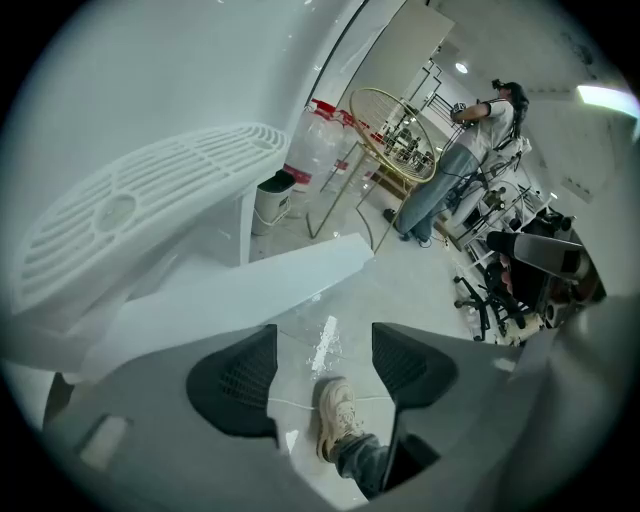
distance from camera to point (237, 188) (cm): 8.2
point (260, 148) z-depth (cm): 10.3
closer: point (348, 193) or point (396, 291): point (396, 291)
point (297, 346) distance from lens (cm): 43.5
